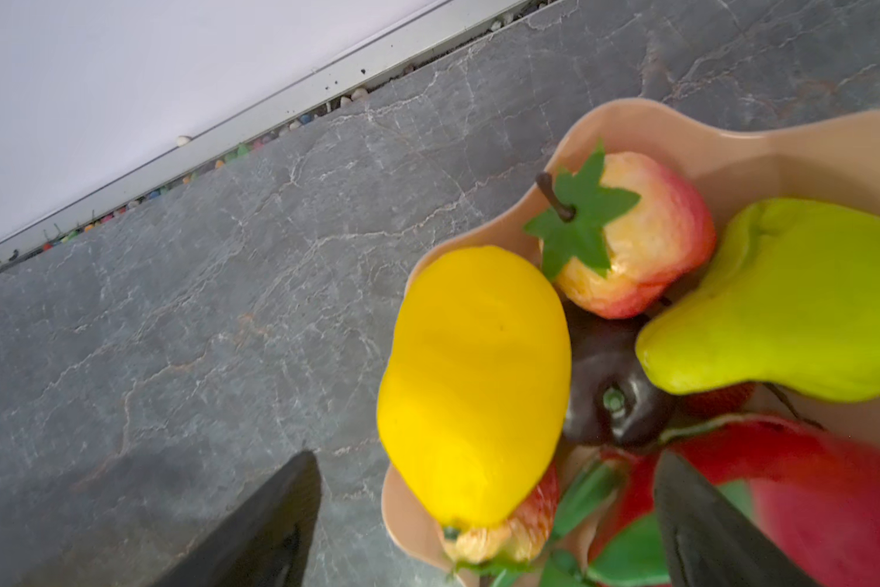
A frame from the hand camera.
1. Does nudging the green fruit seen at (820, 306) toward the left edge of the picture mean closing in on the yellow fruit seen at (473, 397) sideways?
yes
2. If the yellow fruit seen at (473, 397) were nudged slightly to the right in the image, would the gap between it and the green fruit seen at (820, 306) in the photo shrink?
yes
